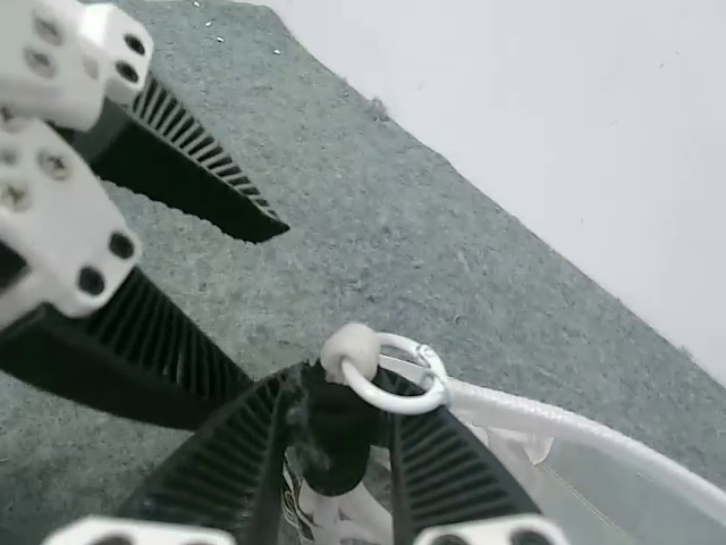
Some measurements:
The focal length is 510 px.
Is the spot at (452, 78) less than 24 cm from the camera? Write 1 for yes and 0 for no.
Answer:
0
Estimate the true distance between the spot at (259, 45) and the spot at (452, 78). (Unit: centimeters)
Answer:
Straight line: 21.7 cm.
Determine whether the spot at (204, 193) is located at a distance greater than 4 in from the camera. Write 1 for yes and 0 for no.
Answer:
1
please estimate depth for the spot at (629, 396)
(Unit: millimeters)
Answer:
That's 383 mm.
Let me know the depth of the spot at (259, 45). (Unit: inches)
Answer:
I'd estimate 22.2 in.
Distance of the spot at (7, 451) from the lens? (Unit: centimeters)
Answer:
The camera is 23.4 cm from the spot at (7, 451).
